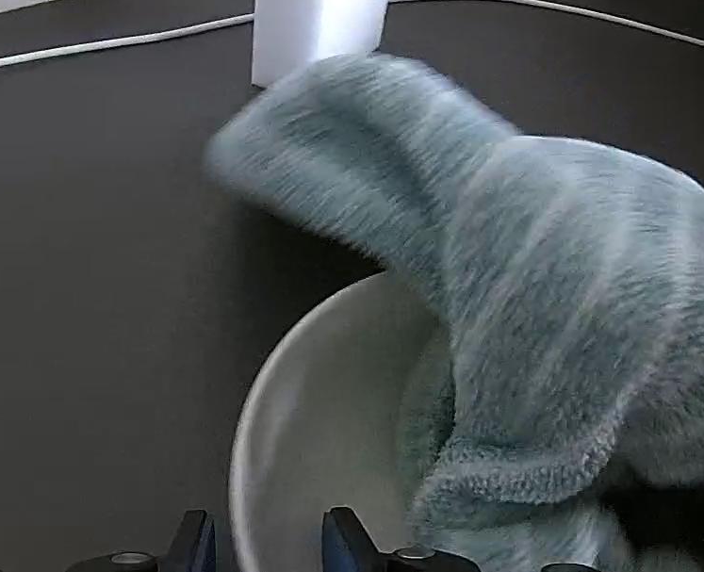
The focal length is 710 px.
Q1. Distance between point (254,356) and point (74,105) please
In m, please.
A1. 0.146 m

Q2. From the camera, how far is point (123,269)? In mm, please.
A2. 216 mm

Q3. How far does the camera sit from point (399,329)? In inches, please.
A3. 7.4 in

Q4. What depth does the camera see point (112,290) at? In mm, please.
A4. 210 mm

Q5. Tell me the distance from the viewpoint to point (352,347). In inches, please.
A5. 7.1 in

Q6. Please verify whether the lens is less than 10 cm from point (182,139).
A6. no

